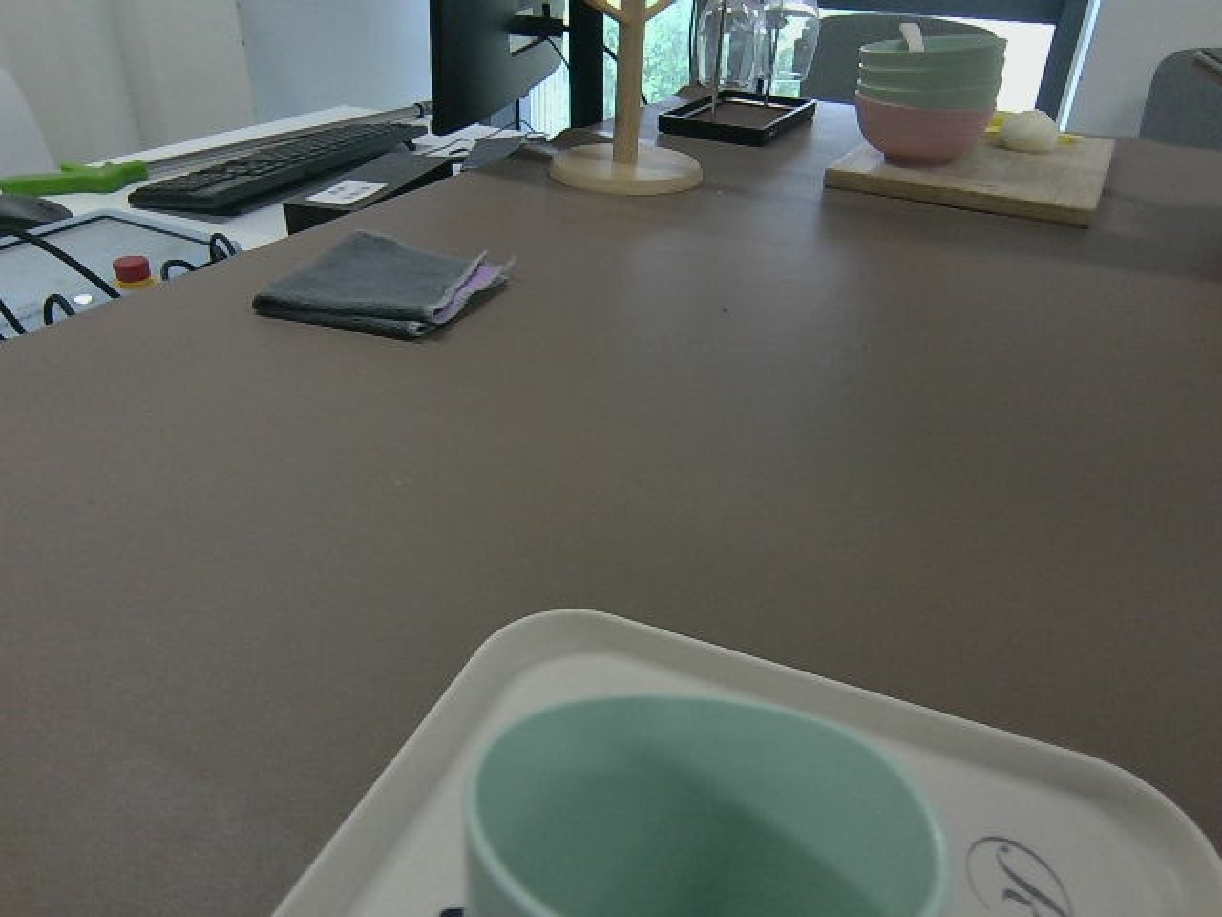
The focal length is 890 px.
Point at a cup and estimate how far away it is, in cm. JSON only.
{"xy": [634, 807], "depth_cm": 17.0}
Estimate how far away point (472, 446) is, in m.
0.419
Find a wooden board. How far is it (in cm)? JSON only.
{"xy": [1054, 186], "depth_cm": 79.7}
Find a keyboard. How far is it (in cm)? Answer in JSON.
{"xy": [235, 186], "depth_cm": 102.3}
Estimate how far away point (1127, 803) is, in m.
0.248
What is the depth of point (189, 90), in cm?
205.0
